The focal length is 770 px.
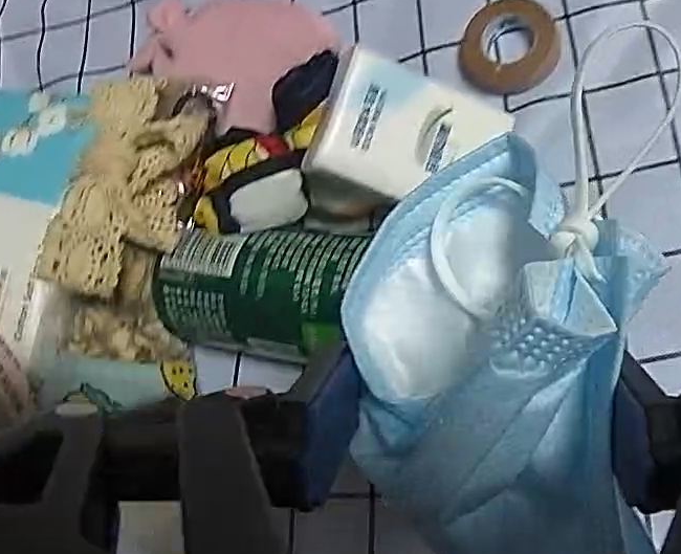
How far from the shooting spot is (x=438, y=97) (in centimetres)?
30.3

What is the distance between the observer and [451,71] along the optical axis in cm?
35.0

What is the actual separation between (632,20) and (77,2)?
1.091 ft

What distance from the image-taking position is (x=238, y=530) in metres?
0.071

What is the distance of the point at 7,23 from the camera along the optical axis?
0.464 metres

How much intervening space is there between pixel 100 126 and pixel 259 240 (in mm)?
96

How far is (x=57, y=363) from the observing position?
351 millimetres

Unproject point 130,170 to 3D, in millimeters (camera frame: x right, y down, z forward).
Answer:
(-91, -43, 326)

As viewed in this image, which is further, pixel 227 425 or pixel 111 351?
pixel 111 351

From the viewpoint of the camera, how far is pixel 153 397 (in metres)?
0.342

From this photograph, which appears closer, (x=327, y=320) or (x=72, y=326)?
(x=327, y=320)

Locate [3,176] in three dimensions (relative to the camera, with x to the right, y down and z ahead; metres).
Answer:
(-0.173, -0.045, 0.373)

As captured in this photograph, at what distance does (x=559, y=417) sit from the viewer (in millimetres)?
123

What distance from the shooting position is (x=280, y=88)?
13.09 inches

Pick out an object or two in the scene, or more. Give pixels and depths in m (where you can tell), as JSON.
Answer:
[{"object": "crumpled light-blue face mask", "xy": [510, 317]}, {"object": "small white carton", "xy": [395, 118], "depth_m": 0.298}, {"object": "brown tape ring", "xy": [512, 45]}]

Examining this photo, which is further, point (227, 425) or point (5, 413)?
point (5, 413)

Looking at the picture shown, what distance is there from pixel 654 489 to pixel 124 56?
0.408 meters
